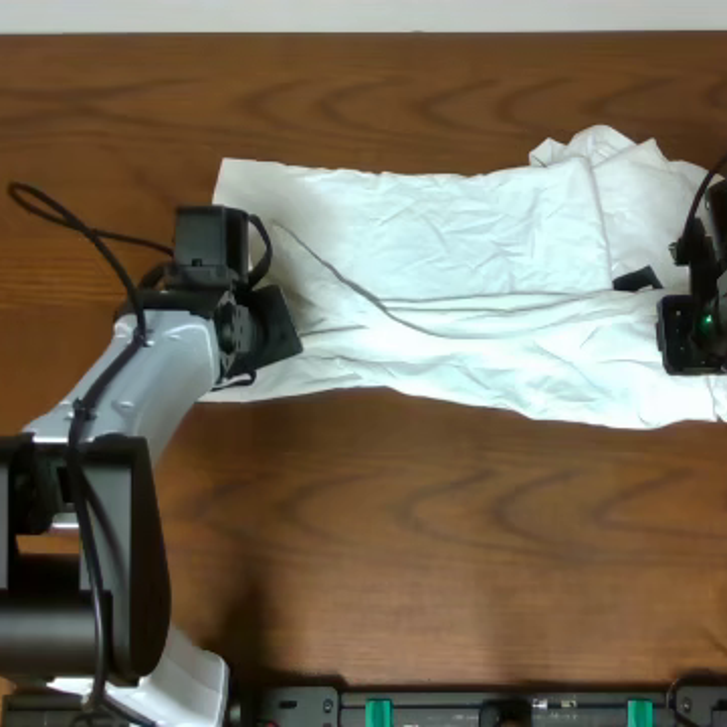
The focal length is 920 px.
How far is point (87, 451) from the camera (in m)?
0.467
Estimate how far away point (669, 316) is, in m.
0.795
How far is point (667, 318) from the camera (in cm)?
79.5
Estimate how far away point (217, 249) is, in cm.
71.4
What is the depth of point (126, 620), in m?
0.457
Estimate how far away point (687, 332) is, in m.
0.795
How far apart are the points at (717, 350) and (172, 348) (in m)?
0.441
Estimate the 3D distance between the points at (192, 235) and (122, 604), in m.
0.340
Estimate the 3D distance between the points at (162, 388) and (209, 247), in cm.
18.5
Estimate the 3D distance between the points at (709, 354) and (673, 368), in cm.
3.3
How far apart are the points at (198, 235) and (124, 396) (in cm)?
22.0
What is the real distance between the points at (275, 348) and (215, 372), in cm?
19.0
